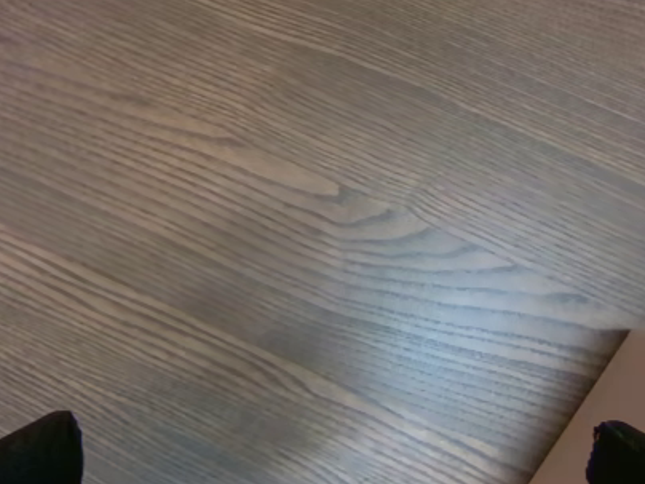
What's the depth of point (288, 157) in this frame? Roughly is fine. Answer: 36 cm.
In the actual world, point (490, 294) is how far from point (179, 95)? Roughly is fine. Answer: 26 cm.
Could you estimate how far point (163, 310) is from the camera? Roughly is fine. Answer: 35 cm.
